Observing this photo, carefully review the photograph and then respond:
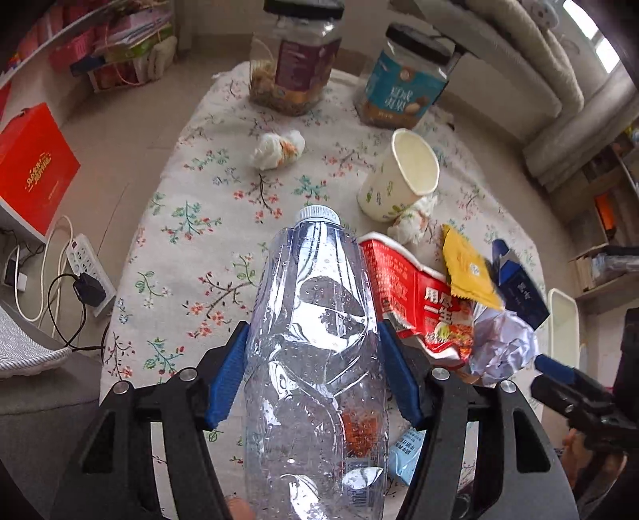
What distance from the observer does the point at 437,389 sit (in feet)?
0.221

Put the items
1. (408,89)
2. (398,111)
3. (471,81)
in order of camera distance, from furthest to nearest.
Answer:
(471,81), (398,111), (408,89)

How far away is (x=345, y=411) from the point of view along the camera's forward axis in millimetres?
79

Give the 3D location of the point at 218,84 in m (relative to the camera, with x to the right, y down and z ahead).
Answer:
(-0.158, -0.296, 0.301)

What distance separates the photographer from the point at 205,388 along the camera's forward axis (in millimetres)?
70

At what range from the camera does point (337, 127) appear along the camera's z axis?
0.991ft

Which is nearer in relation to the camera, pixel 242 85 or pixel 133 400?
pixel 133 400

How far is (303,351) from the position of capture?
0.093 meters

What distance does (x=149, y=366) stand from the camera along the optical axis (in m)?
0.166

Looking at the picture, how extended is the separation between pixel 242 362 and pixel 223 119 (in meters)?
0.307

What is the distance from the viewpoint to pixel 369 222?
26.1cm

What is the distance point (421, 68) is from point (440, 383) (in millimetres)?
339

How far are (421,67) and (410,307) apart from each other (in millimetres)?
293

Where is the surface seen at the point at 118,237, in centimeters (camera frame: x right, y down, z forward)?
(-45.4, -6.5, 43.6)

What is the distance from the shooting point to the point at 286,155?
0.807 feet

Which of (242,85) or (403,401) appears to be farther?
(242,85)

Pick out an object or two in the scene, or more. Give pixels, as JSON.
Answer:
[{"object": "clear plastic bottle", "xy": [316, 344]}, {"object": "power strip", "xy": [86, 264]}]

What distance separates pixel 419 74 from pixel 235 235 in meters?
0.302
